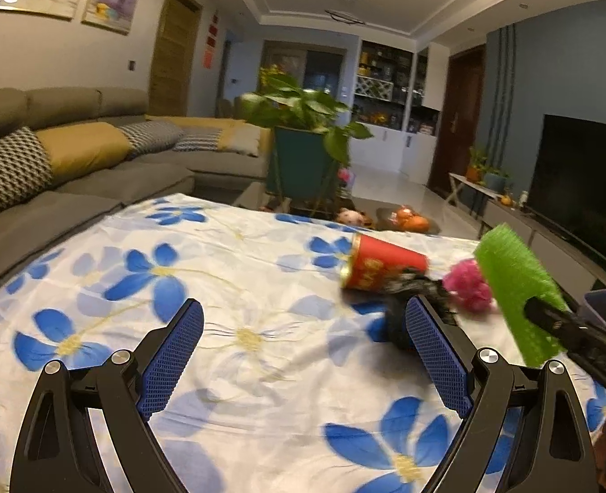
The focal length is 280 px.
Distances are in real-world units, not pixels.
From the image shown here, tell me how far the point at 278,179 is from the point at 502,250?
1.580ft

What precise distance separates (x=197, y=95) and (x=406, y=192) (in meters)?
3.08

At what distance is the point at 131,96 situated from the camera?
5.122 feet

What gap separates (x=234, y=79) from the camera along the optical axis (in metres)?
4.12

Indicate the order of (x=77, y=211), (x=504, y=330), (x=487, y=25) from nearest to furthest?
(x=504, y=330), (x=77, y=211), (x=487, y=25)

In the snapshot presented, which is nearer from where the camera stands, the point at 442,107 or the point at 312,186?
the point at 312,186

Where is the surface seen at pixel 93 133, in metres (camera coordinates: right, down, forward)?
(-1.162, -0.596, 1.088)

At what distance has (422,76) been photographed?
3651mm

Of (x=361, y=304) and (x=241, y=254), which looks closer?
(x=361, y=304)

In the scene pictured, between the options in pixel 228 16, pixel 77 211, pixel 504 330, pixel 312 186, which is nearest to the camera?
pixel 504 330

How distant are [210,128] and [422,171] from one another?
3.45m

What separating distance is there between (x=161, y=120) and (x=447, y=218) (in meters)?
2.79

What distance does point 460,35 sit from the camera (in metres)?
2.44

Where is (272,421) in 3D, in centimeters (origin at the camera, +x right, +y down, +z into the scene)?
(-1.9, 11.0, 14.7)

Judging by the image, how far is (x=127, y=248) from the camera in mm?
251

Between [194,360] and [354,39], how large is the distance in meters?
5.17

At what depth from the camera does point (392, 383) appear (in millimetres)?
182

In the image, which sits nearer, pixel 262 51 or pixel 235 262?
pixel 235 262

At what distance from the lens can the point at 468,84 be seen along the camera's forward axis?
276.1cm

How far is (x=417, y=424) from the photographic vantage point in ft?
0.49

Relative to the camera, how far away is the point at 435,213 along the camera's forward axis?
8.719ft

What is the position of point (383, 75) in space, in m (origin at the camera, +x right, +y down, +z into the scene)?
(1.412, -2.946, 3.966)

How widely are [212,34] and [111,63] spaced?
214.1 cm
